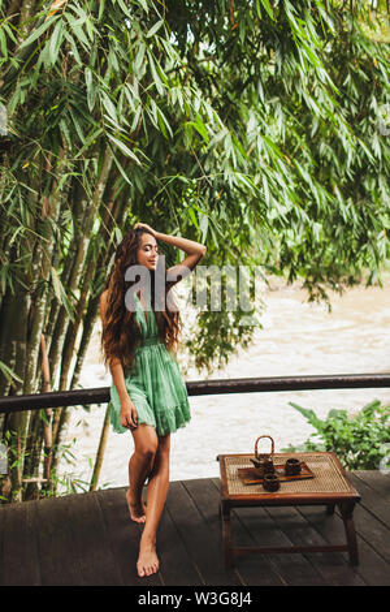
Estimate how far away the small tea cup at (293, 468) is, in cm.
216.6
